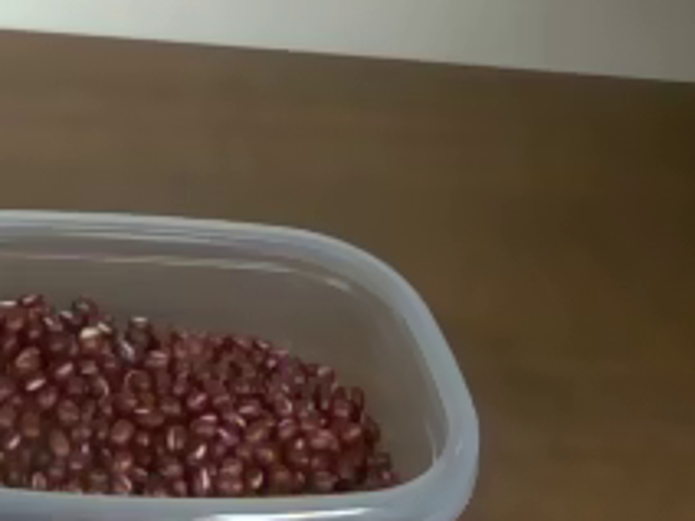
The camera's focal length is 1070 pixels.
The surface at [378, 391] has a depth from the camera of 309 mm.
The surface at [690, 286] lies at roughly 499 mm from the camera.
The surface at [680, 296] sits 493 mm from the camera.
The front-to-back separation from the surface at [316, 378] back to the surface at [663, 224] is 227 mm.
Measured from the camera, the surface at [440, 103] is 614 mm away.
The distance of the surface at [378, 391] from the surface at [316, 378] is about 20 mm.
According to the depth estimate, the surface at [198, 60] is 598 mm from the camera.
